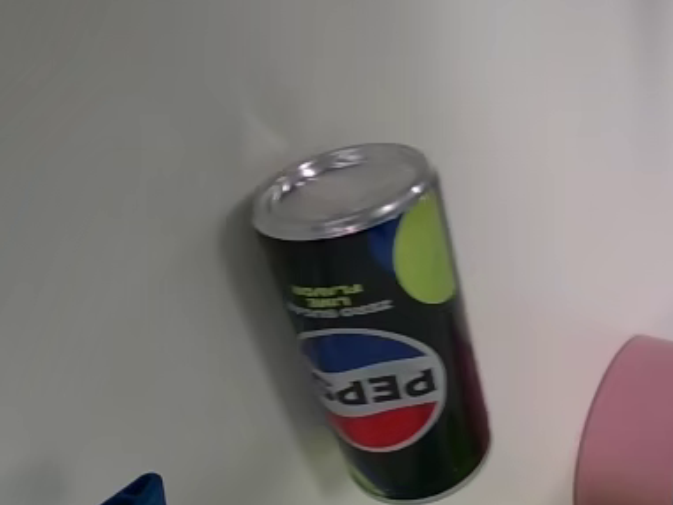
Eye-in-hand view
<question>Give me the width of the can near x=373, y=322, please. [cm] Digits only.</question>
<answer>4.8</answer>
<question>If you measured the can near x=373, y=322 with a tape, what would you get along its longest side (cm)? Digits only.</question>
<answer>11.5</answer>
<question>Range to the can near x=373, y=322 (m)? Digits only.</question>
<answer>0.184</answer>
